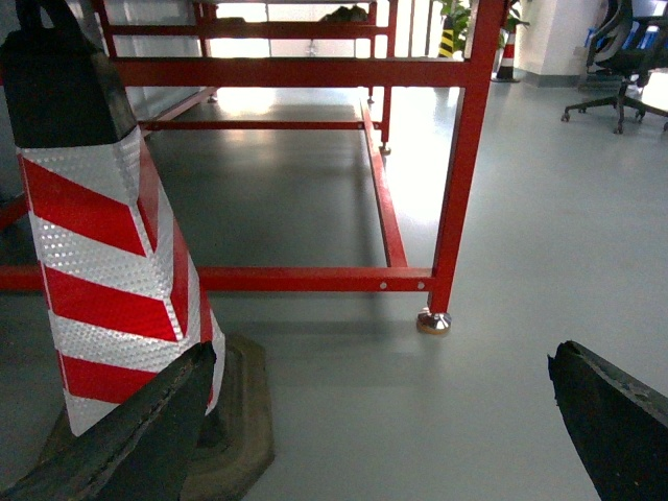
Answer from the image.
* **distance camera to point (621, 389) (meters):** 0.081
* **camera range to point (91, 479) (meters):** 0.061
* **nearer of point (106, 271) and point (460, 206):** point (106, 271)
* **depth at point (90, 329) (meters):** 0.534
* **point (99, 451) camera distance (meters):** 0.065
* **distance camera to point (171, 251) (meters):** 0.580
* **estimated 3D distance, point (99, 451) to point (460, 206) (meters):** 0.784
